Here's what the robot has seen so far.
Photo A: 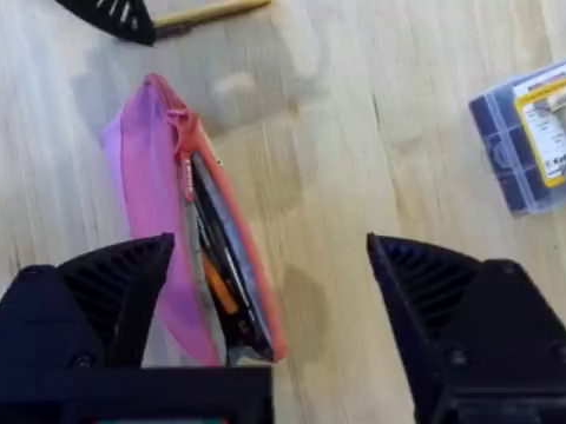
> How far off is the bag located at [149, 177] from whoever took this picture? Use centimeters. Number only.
29.9
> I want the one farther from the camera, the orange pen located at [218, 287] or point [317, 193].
point [317, 193]
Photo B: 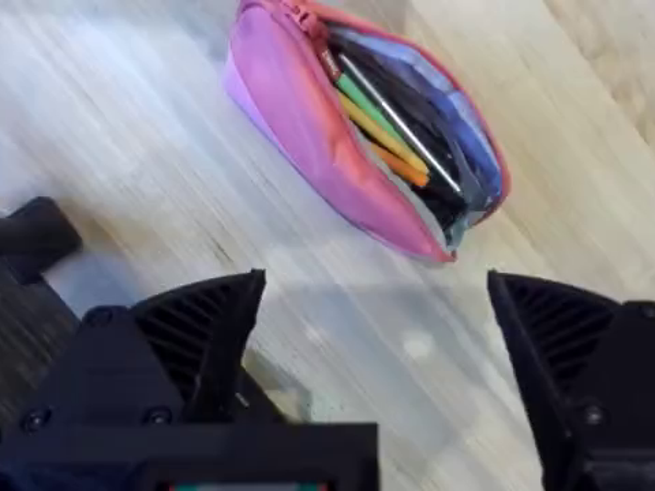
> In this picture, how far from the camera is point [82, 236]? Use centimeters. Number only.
39.6
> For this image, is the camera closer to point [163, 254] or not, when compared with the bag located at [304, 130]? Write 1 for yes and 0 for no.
0
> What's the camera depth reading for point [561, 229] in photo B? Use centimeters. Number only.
40.5
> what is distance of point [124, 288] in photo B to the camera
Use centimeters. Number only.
39.7
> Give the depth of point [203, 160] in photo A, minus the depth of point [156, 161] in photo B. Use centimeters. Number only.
-10.9
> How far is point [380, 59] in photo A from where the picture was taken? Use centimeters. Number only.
43.1
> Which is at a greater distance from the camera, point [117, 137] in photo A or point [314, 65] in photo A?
point [314, 65] in photo A
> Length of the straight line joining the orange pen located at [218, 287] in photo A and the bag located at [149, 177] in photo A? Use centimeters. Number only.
9.4
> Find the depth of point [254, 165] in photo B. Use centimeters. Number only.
39.8
